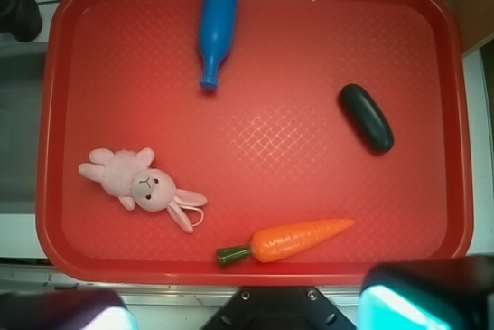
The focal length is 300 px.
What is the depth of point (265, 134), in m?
0.289
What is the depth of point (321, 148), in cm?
28.9
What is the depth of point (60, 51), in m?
0.289
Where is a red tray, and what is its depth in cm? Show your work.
Position in the image: (445, 102)
Opposite edges: (41, 129), (467, 129)
Apparent size = 467 - 41 = 426 px
Real size: about 41.7 cm
Distance from the camera = focal length * real size / apparent size = 300 * 41.7 / 426 = 29.4 cm
